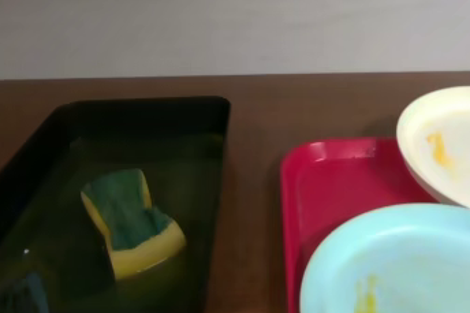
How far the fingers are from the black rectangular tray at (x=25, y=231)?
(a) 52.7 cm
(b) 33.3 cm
b
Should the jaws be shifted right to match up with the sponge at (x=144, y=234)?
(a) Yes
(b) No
b
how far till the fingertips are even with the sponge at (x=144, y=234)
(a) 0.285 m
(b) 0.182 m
b
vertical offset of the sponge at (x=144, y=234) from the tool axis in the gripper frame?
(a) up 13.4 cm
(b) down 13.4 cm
b
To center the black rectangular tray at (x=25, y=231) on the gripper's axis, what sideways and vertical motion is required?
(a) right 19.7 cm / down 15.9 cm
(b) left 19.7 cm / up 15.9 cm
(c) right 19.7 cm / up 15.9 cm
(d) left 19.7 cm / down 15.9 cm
d
